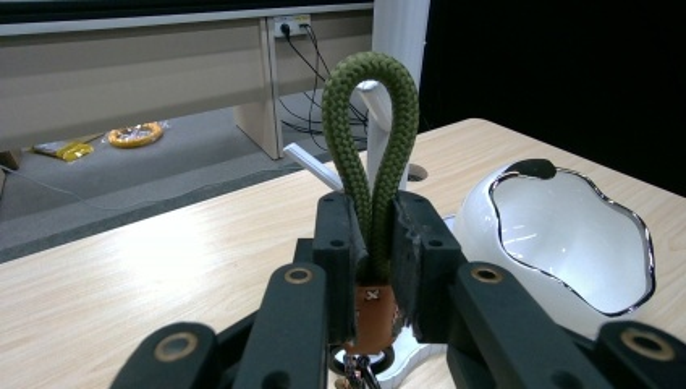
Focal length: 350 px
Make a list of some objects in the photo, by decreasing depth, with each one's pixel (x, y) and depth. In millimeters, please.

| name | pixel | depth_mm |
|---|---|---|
| yellow ring | [117, 138] | 1919 |
| yellow plastic package | [73, 149] | 1835 |
| white power outlet | [296, 25] | 1507 |
| white ceramic bowl | [581, 253] | 295 |

